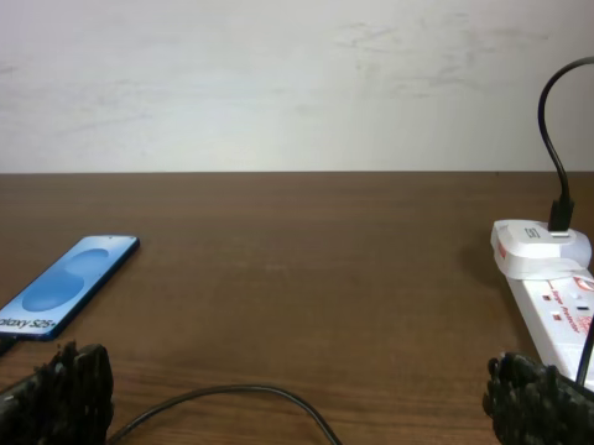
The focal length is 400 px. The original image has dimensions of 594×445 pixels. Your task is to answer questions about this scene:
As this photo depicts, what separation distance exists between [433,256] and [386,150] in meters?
0.23

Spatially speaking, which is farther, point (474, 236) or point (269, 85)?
point (269, 85)

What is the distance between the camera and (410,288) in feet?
1.24

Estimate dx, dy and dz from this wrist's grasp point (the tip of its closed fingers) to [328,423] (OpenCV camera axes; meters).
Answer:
(0.019, 0.099, 0.172)

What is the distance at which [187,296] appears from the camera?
39.1cm

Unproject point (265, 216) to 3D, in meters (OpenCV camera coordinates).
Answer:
(-0.040, -0.007, 0.519)

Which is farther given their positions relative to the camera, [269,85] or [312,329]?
[269,85]

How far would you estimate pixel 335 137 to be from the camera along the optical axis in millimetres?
607

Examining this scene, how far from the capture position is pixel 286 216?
1.691 ft

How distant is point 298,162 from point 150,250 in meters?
0.27

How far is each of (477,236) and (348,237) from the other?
145mm

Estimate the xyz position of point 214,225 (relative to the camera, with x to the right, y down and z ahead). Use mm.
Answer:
(-103, 4, 508)

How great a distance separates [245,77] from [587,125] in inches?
19.16

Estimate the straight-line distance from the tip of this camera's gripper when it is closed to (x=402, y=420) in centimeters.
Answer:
20.7

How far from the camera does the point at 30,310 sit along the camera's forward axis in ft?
1.23

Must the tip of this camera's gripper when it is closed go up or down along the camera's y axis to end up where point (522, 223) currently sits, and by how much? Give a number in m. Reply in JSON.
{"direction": "up", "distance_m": 0.034}

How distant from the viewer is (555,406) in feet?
0.24

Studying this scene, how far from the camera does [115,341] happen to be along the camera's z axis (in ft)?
1.13

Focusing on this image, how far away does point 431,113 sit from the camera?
0.57 metres

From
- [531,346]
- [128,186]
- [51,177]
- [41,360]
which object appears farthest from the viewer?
[51,177]

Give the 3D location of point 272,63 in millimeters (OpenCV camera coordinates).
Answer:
(-34, -225, 566)

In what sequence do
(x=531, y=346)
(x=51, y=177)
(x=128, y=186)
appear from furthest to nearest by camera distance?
(x=51, y=177)
(x=128, y=186)
(x=531, y=346)

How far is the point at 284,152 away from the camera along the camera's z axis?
0.63 metres

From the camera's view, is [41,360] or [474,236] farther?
[474,236]

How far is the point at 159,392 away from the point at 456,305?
0.836 feet

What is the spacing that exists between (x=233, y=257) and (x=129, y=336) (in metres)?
0.14

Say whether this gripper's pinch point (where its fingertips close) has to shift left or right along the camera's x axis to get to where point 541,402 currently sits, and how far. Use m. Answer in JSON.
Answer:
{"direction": "right", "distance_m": 0.046}
